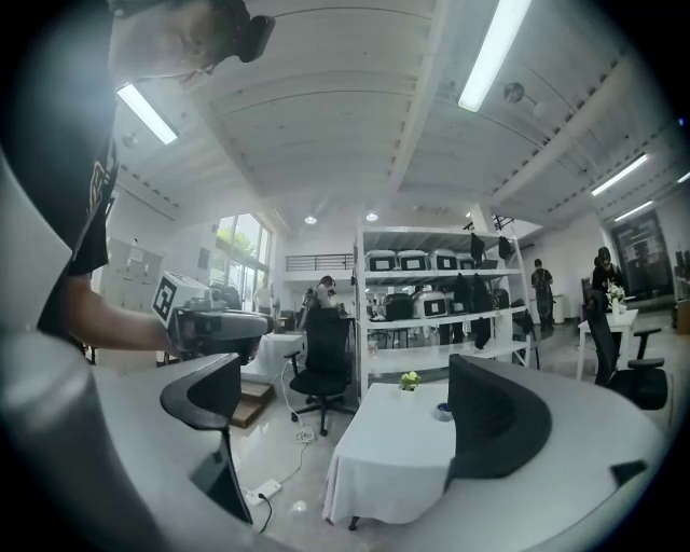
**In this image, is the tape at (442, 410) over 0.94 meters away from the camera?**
Nope.

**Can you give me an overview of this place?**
It is a bright indoor workspace with a high white ceiling, long strip lights and a tall window. A white shelving unit holding rows of similar cases stands in the middle, with tables and office chairs around it. One person is close by on the left holding a device, and several others are farther back.

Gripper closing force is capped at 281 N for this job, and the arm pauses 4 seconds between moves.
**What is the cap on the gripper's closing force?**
281 N

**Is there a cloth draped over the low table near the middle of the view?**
Yes, a white cloth is draped over it.

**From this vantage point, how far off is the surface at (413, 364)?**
1.22 meters.

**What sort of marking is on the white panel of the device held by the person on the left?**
A black and white square marker pattern

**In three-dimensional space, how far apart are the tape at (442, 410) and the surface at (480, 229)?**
2.61 meters.

